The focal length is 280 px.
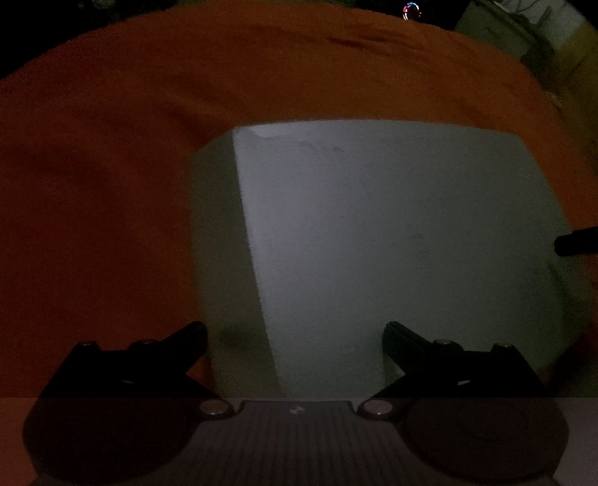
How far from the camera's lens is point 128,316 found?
16.0 centimetres

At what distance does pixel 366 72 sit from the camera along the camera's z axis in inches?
9.79

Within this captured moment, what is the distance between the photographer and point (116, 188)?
0.176 metres

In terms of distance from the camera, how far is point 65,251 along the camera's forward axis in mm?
154

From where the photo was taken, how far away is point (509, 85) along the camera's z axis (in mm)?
347

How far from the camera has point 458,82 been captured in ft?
0.949

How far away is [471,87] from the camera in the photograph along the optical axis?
0.296 meters

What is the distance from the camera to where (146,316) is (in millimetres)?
163
